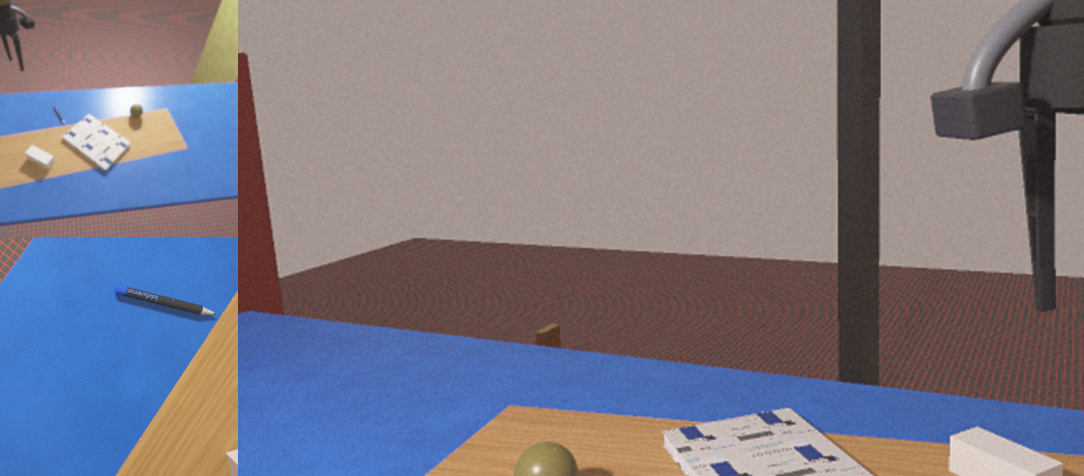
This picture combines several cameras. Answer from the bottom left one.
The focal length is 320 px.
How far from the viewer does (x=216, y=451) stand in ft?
1.238

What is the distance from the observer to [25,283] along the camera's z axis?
0.314 metres

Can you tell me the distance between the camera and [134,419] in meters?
0.358

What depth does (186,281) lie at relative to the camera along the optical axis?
1.112ft

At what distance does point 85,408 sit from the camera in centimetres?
34.7
